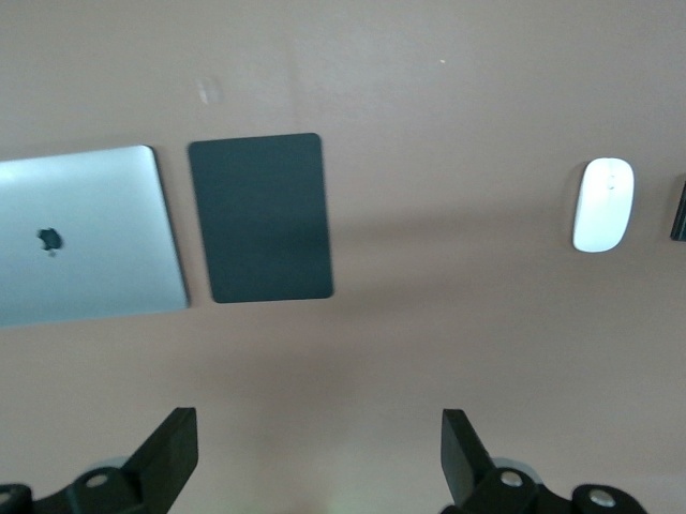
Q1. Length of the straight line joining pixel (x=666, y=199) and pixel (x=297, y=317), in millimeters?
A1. 478 millimetres

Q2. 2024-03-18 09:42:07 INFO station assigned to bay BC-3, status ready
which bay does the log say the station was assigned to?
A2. the station was assigned to bay BC-3.

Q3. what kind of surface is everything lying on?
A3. a plain, smooth beige surface

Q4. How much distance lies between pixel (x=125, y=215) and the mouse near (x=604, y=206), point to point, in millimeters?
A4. 575 millimetres

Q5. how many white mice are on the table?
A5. just one

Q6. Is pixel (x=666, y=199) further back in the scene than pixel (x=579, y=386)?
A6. no

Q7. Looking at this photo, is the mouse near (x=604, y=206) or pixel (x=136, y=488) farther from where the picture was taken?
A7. the mouse near (x=604, y=206)

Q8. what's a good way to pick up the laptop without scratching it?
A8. grip it gently by its edges and lift it straight up rather than dragging it.

